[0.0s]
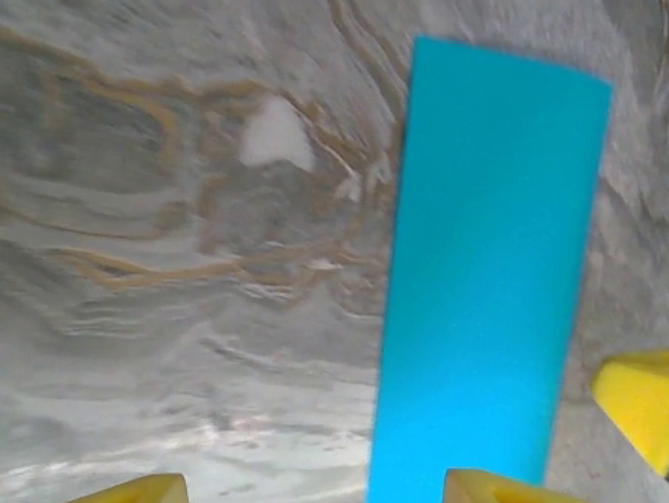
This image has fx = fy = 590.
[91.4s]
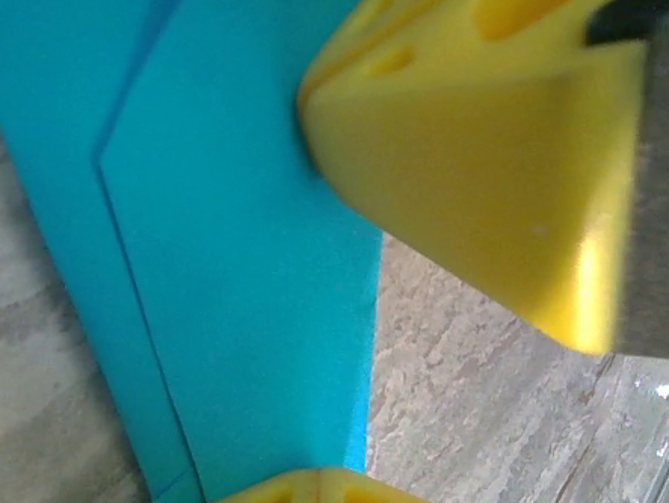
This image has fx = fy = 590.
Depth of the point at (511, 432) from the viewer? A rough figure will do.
Depth: 5 inches.
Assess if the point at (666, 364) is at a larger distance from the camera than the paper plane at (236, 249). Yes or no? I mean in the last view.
yes
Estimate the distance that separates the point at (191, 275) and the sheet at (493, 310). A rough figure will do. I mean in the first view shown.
About 5 inches.
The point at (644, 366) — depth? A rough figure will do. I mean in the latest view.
I'd say 8 inches.
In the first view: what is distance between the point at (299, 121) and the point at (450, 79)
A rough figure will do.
Somewhere around 2 inches.
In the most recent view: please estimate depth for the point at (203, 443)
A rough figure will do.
About 3 inches.
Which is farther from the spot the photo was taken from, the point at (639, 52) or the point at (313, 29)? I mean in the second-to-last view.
The point at (639, 52) is the more distant one.
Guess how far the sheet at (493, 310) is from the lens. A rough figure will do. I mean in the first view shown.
Maybe 8 inches.
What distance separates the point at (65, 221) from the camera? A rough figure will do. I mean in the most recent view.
2 inches, roughly.
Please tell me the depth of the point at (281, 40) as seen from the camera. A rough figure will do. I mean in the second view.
Looks like 3 inches.
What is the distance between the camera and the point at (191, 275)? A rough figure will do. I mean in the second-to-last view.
The depth is 6 inches.
